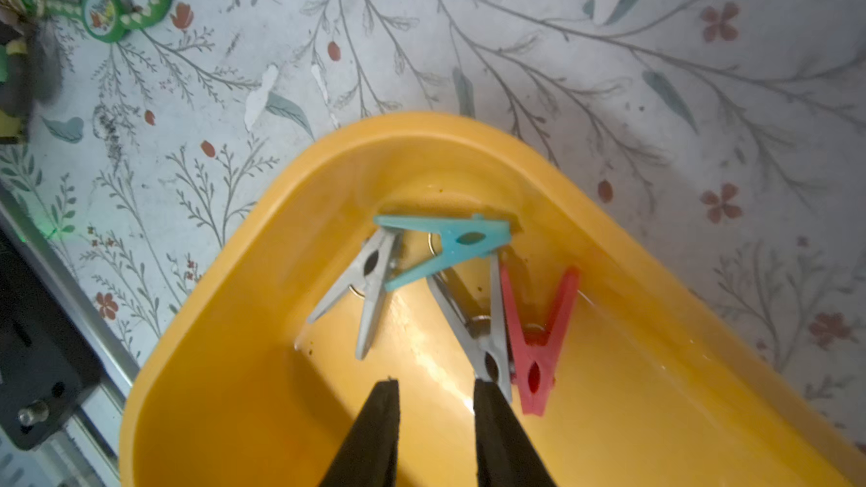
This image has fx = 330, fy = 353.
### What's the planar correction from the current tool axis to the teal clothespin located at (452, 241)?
Right 0.6 cm, up 2.2 cm.

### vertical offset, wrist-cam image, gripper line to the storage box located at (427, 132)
Up 7.0 cm.

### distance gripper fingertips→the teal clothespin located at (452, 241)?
5.4 cm.

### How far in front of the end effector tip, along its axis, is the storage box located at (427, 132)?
1.3 cm.

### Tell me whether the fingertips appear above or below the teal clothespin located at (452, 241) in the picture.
Below.

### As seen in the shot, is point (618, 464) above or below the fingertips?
Below.

